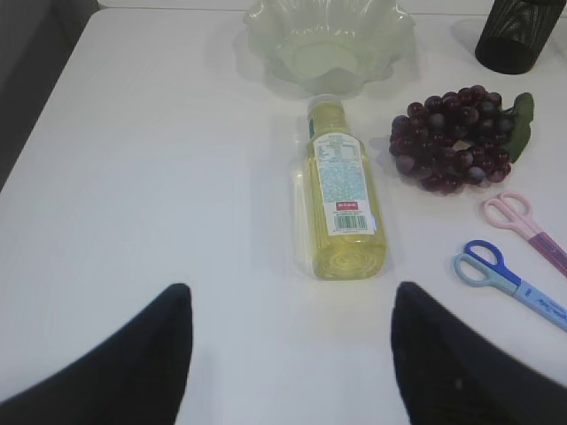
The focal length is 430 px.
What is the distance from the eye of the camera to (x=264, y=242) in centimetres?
41.0

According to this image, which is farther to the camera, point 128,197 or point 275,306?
point 128,197

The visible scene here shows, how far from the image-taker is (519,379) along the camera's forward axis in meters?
0.07

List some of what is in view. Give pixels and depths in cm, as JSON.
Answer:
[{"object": "pink scissors", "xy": [527, 227], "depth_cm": 42.2}, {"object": "pen holder", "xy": [522, 34], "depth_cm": 54.7}, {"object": "plate", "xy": [330, 41], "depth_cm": 61.1}, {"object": "blue scissors", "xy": [506, 280], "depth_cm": 38.2}, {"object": "grape", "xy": [460, 139], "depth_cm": 46.5}, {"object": "bottle", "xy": [341, 190], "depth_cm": 37.1}]

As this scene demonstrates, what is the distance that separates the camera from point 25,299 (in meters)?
0.37

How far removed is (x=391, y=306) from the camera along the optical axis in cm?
37.1

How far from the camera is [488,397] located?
0.07m

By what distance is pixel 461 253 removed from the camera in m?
0.40

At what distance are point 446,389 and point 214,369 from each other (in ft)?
0.93

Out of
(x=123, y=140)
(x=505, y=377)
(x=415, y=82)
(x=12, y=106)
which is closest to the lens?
(x=505, y=377)

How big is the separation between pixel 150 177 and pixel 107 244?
86 millimetres

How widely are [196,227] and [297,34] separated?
0.33m

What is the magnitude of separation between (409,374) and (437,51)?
590mm

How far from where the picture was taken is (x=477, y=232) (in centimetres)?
42.1

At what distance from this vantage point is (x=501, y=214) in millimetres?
435

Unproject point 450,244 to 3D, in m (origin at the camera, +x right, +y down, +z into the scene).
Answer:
(0.157, 0.044, 0.411)

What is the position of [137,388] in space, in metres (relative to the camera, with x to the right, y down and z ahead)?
(-0.027, 0.035, 0.082)

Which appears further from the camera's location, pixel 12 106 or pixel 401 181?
pixel 12 106
